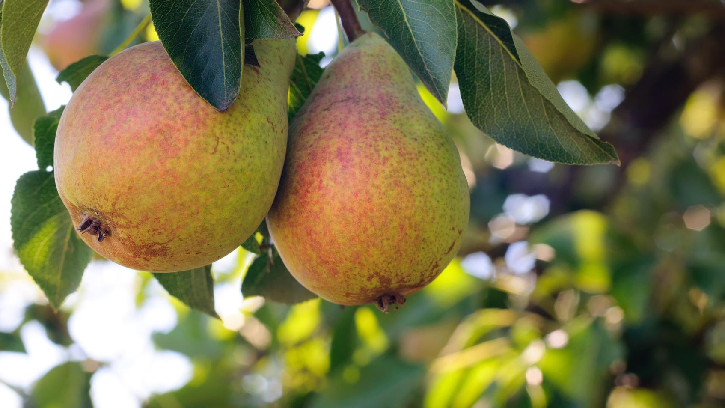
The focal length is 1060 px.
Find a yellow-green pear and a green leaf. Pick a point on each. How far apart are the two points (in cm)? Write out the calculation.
Yellow-green pear: pixel (367, 184), depth ≈ 35.2 cm
Green leaf: pixel (201, 6), depth ≈ 34.6 cm
Offset across the image ≈ 8.0 cm
Depth offset = 35.2 - 34.6 = 0.6 cm
Distance = √(offset across the image² + depth offset²) = √(8.0² + 0.6²) = 8.0 cm
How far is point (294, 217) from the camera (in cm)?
36.2
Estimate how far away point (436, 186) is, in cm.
35.9
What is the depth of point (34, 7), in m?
0.34
